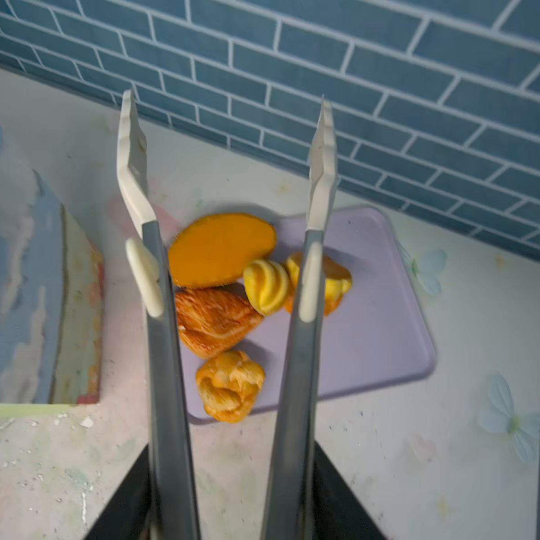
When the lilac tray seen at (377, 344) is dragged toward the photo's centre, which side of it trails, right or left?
right

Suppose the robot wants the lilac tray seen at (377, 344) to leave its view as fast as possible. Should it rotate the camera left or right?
left

